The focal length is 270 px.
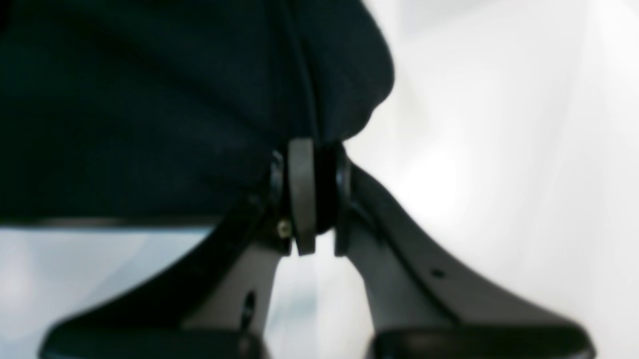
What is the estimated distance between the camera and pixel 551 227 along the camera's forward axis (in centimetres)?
16.5

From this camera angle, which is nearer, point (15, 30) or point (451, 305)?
point (451, 305)

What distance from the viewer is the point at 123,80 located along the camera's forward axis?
0.121 meters

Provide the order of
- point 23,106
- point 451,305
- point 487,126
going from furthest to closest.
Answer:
point 487,126 → point 23,106 → point 451,305

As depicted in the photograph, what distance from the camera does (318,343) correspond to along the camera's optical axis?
14.3 centimetres

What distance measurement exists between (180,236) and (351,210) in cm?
8.4

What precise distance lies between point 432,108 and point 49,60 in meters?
0.185

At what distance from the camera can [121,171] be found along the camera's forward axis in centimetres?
12.0

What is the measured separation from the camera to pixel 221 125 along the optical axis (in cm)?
12.5

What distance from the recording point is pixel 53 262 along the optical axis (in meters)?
0.122

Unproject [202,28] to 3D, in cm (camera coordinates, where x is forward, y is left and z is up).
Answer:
(12.2, 5.3, 6.8)

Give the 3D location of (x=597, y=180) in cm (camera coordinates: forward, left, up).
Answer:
(17.2, -17.7, 0.0)

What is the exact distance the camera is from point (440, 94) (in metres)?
0.154

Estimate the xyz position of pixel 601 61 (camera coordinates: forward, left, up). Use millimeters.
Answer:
(174, -183, 77)

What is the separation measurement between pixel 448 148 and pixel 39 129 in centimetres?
19.7

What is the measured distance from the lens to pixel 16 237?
117 millimetres

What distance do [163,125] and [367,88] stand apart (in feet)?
0.312

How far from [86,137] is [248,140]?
0.229 feet

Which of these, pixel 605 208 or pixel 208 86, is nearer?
pixel 208 86

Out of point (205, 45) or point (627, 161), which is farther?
point (627, 161)

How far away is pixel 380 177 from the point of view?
0.482 ft

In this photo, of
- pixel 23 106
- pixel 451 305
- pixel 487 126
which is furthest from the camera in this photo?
pixel 487 126

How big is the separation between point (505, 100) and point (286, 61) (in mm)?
130
